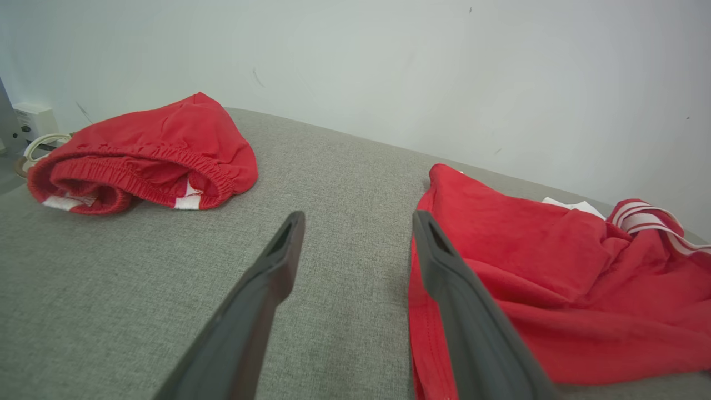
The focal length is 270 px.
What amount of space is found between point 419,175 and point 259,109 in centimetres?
41.8

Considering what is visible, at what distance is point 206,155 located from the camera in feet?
0.75

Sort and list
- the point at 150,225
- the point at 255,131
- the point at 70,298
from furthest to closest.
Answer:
1. the point at 255,131
2. the point at 150,225
3. the point at 70,298

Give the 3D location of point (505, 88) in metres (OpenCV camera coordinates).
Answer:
(0.307, -0.209, 0.543)

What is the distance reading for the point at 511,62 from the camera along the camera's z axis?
0.52 meters

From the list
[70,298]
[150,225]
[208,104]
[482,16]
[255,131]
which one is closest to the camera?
[70,298]

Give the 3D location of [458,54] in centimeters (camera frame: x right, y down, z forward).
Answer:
(20.2, -26.4, 51.9)

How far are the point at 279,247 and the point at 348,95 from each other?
1.741ft

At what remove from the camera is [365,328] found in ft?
0.57

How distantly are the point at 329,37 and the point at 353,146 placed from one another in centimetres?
27.1

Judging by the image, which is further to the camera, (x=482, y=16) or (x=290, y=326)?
(x=482, y=16)

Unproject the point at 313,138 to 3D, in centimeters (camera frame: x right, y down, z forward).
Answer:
(-5.6, -7.5, 38.5)

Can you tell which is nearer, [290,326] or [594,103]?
[290,326]

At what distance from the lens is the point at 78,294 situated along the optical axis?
15.6 cm

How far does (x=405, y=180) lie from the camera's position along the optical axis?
0.33m

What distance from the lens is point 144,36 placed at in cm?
54.9

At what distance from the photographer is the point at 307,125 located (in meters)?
0.44

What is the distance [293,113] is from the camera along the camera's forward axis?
601 mm

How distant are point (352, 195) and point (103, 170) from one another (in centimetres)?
19.7

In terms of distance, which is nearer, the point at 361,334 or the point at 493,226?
the point at 361,334

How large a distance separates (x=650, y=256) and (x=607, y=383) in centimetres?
16.6

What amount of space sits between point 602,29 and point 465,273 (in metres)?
0.67

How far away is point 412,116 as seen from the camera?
0.58 metres
